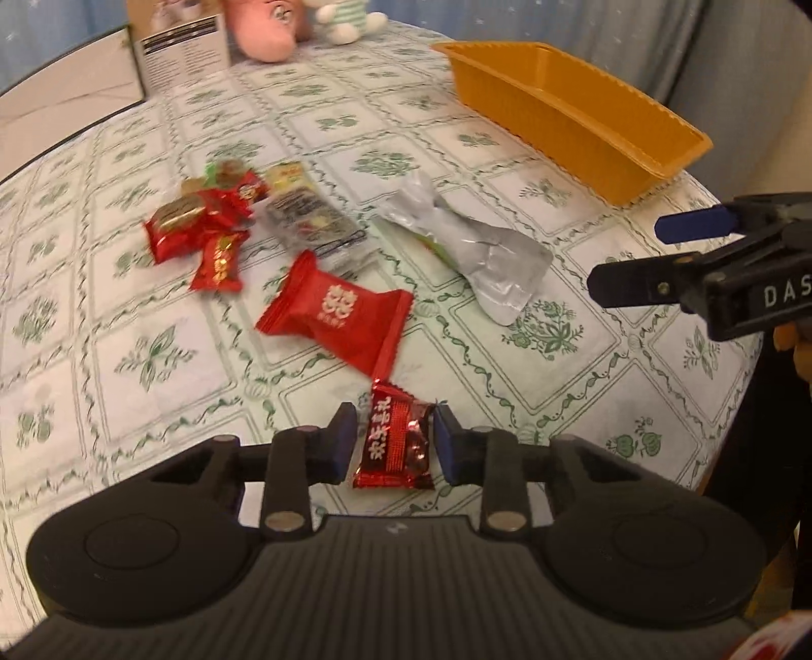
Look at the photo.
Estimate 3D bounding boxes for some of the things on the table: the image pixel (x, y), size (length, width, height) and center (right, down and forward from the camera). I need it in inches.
red candy packet: [363, 328]; [2.6, 1.7, 1.2]; [-1.4, -0.3, 7.3] in
red candy packet: [217, 270]; [1.6, 1.2, 0.7]; [-4.3, -1.6, 8.1] in
clear plastic snack packet: [504, 268]; [4.5, 1.8, 0.9]; [1.3, -2.3, 8.9] in

